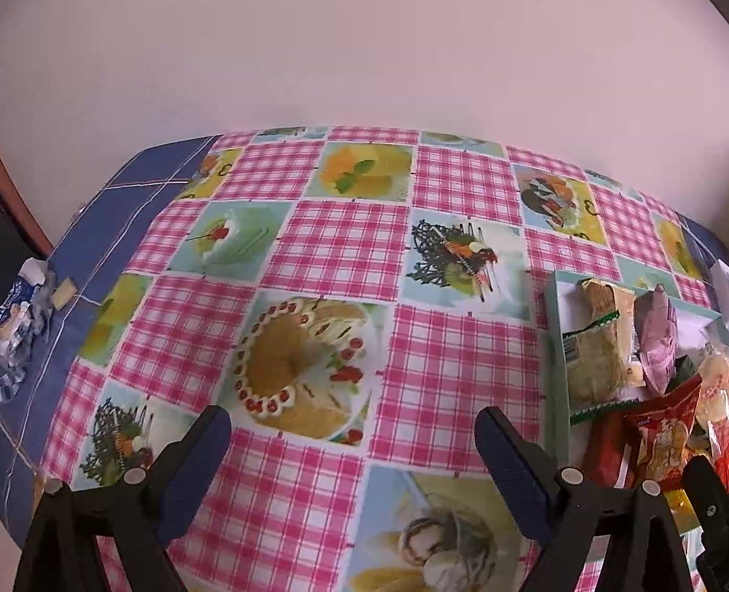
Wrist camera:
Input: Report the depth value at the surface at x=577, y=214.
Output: It's 12.7 inches away.
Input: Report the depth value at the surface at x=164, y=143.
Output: It's 19.7 inches away.
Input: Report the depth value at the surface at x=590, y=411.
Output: It's 7.0 inches away.
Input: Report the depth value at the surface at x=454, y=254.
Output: It's 11.4 inches away.
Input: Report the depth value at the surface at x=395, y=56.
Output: It's 13.3 inches away.
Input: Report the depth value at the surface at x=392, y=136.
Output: It's 15.8 inches away.
